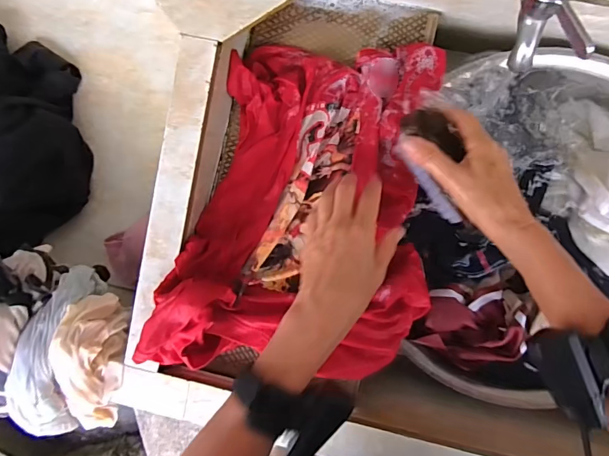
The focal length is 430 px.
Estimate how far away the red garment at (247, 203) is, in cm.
45.1
